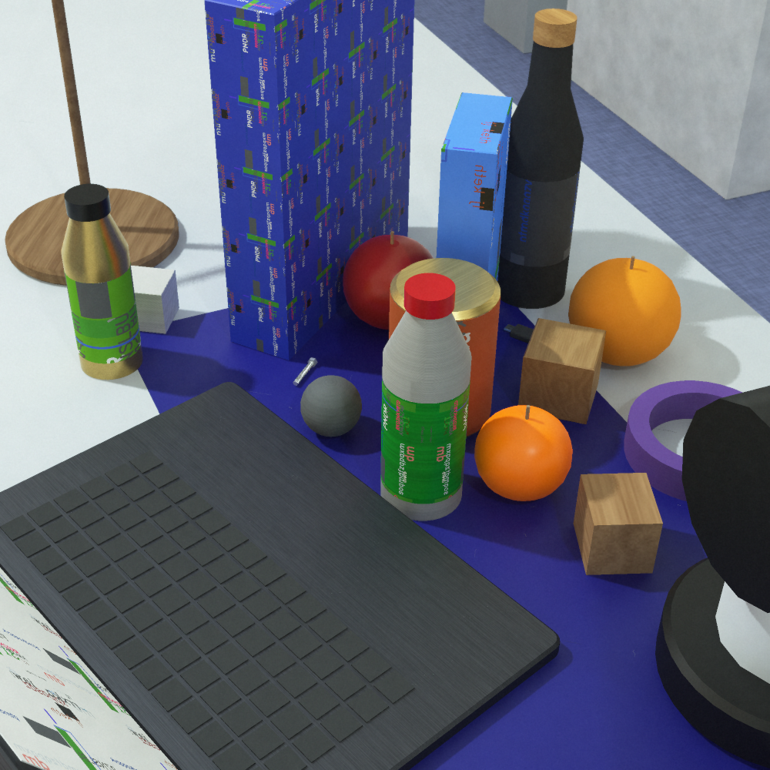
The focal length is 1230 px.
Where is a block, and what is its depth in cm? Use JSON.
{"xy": [155, 298], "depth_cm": 94.1}
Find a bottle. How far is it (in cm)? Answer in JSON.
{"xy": [100, 286], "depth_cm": 86.4}
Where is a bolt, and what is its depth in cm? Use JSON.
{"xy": [305, 370], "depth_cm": 91.8}
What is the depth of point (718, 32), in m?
2.384
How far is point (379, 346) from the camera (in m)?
0.952
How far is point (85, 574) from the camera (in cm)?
74.1
